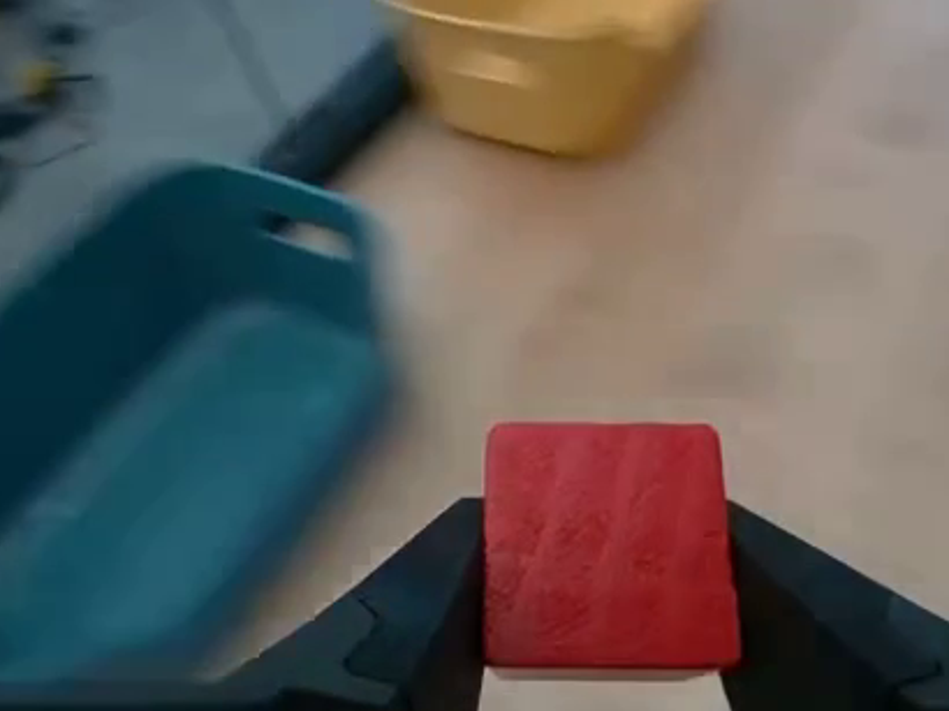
[request] Does the red cube fit in 6 centimeters of space side to side?
[reply] Yes
